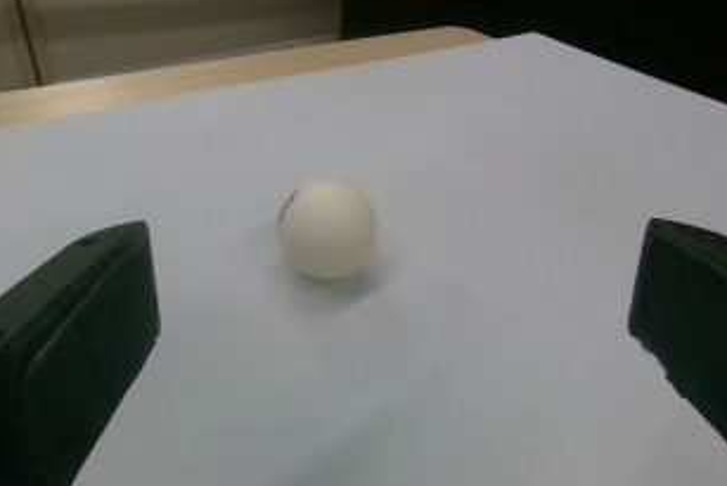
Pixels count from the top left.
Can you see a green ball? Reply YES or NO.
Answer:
NO
